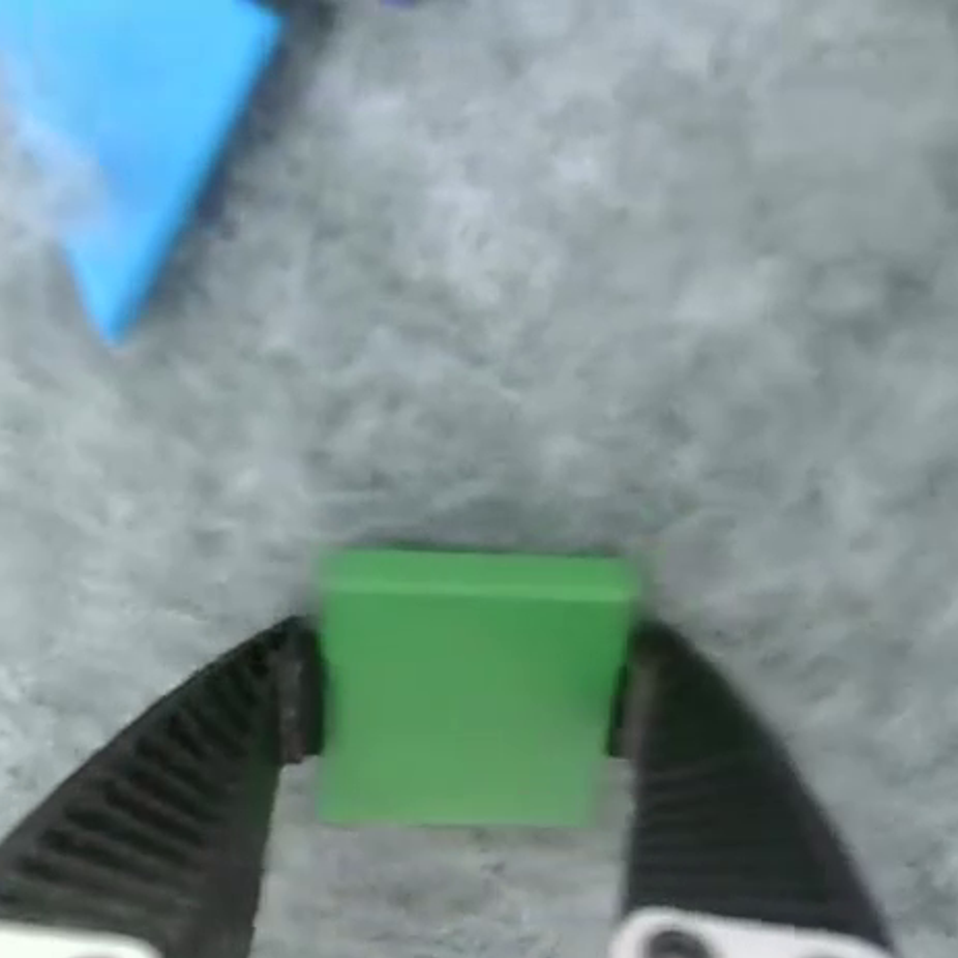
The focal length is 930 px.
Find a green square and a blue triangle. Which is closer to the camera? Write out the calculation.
Green square: at (472, 667), depth ≈ 10.7 cm
Blue triangle: at (129, 92), depth ≈ 8.5 cm
Depths: 8.5 < 10.7
Answer: blue triangle
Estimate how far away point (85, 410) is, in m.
0.10
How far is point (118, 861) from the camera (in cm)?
8.4
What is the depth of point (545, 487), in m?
0.11
